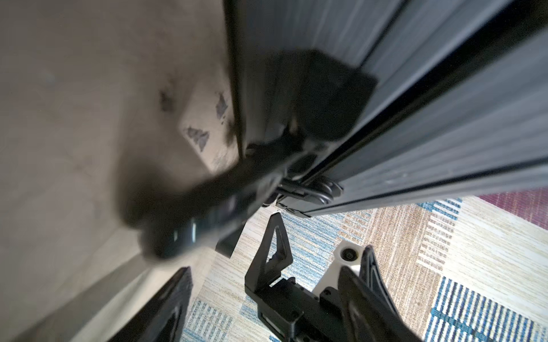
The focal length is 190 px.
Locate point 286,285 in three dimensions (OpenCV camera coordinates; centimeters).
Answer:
(2.4, 13.1, 22.5)

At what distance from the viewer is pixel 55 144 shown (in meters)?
0.032

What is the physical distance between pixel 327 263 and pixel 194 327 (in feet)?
1.092

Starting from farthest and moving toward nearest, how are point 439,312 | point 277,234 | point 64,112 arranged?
point 439,312
point 277,234
point 64,112

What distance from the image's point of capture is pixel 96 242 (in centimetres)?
4.9

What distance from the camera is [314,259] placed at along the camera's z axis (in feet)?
1.492

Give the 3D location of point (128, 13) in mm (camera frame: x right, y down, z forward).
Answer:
(-25, -26, 35)

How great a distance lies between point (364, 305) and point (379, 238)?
46.3cm

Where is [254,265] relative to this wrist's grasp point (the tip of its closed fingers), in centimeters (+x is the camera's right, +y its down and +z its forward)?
(-1.2, 5.2, 11.5)

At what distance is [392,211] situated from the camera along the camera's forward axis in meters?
0.471

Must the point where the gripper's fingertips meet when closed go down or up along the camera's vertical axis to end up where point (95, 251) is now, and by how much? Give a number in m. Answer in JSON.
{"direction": "up", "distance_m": 0.029}

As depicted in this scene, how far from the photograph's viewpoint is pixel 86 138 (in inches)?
1.43

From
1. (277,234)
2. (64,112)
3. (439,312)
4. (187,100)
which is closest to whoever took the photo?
(64,112)

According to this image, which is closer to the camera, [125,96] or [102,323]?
[125,96]

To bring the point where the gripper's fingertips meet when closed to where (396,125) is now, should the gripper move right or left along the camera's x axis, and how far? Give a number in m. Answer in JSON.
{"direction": "right", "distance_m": 0.037}

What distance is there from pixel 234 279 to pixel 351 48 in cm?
50.0

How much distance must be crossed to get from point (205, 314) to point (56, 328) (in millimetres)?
487

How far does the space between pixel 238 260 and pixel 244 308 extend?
0.100 meters

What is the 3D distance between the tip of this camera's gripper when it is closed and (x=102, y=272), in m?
0.065

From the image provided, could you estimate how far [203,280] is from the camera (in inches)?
16.21

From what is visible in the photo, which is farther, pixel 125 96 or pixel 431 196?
pixel 431 196

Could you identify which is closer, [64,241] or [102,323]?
[64,241]

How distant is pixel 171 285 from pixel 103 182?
0.055 meters

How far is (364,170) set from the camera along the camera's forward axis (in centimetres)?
8.3

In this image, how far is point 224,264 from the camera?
0.453 metres

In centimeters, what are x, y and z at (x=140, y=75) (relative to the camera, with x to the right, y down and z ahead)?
(-2.7, -1.8, 4.1)

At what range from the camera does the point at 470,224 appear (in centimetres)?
46.4
